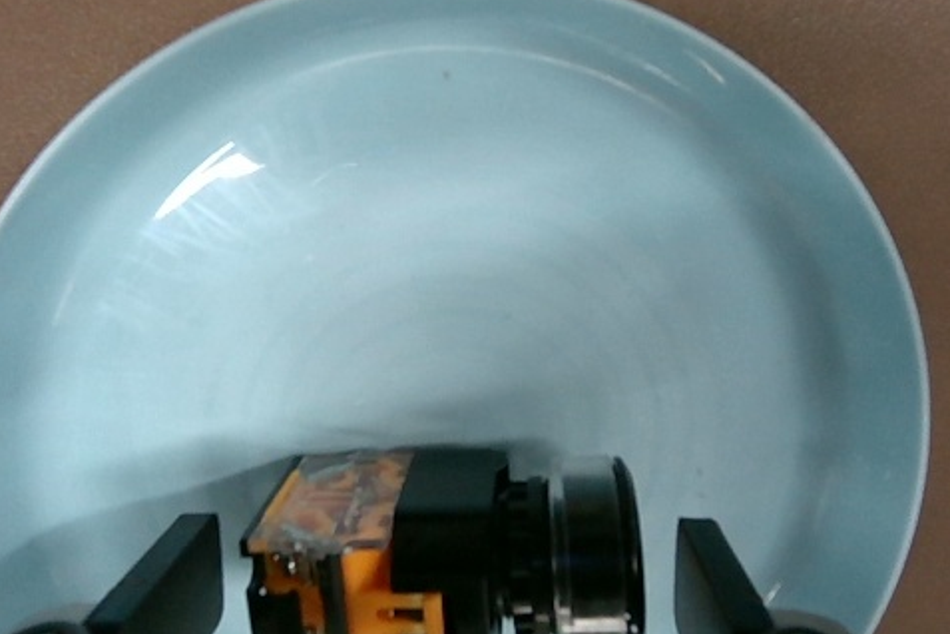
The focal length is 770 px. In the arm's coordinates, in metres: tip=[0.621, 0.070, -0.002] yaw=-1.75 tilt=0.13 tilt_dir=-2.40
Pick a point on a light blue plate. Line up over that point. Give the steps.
Light blue plate: at (421, 208)
Where the gripper would land: (447, 559)
Offset right in the picture ≈ -0.004 m
Offset up in the picture ≈ 0.076 m
Picture right, in the arm's axes = (cos(yaw), sin(yaw)) = (cos(-1.75), sin(-1.75)) = (-0.178, -0.984)
Picture up, in the arm's axes = (-sin(yaw), cos(yaw)) = (0.984, -0.178)
Move = offset right · picture right + offset up · picture up = -0.004 · (-0.178, -0.984) + 0.076 · (0.984, -0.178) = (0.075, -0.010) m
New position = tip + move = (0.621, 0.070) + (0.075, -0.010) = (0.696, 0.060) m
Length of the move = √(0.075² + (-0.010)²) = 0.076 m
Lined up before moving (within 0.02 m)? 0.076 ≥ 0.02, so no
